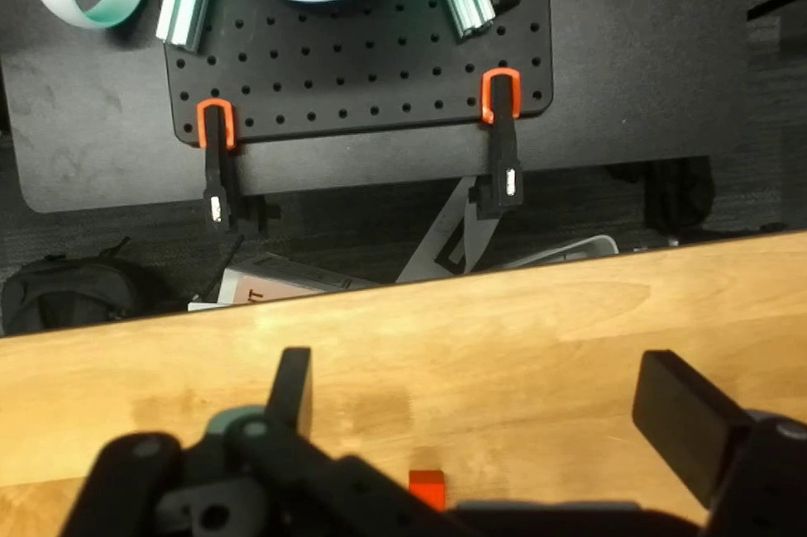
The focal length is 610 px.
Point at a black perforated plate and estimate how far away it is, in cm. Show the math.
Position in the image: (362, 68)
Opposite edges: (169, 74), (549, 51)
Apparent span = sqrt((549 - 169)^2 + (74 - 51)^2) = 381 px
Real span: about 31.4 cm
Distance from the camera = focal length * real span / apparent span = 610 * 31.4 / 381 = 50.3 cm
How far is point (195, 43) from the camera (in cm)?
49.2
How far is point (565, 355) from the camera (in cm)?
54.7
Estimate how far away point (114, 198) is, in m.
0.55
